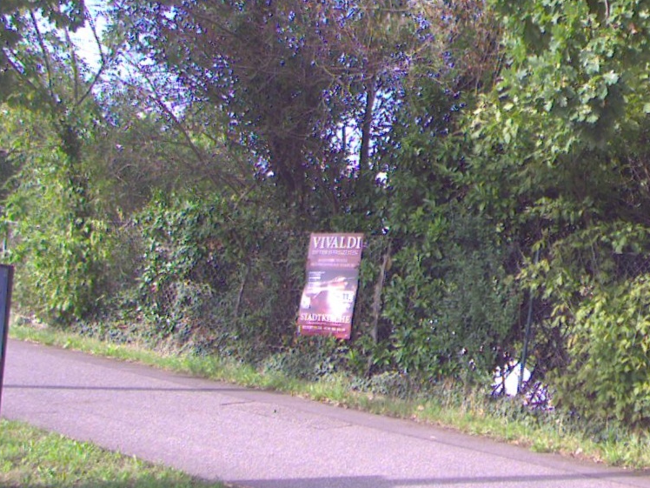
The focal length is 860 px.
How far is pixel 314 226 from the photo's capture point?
11241mm

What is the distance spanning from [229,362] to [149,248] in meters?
4.73

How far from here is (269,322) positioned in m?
11.8

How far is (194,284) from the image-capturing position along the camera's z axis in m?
12.0

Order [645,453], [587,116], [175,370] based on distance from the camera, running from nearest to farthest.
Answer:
[587,116] < [645,453] < [175,370]

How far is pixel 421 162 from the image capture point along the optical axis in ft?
31.8

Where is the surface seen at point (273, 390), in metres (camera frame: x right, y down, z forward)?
(-0.57, 1.60, 10.02)

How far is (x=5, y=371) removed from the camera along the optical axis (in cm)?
532

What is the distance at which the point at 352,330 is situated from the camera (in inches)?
390

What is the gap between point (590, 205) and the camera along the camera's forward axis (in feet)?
26.1

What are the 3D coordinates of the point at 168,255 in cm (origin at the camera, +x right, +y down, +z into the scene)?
(-206, 17, 1232)

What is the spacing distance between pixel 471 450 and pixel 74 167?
27.6ft

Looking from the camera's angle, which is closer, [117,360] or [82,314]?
[117,360]

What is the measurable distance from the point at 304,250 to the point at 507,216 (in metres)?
3.06

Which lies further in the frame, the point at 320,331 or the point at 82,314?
the point at 82,314

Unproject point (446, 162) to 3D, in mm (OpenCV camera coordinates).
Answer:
(1309, -853, 9302)

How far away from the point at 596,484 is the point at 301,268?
5.24 m

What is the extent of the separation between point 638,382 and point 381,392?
3.10m

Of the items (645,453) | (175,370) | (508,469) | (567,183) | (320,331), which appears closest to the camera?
(508,469)

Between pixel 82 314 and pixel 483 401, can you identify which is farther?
pixel 82 314

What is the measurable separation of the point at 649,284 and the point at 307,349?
4052 mm

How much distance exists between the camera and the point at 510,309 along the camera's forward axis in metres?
8.47

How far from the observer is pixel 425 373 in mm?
9183
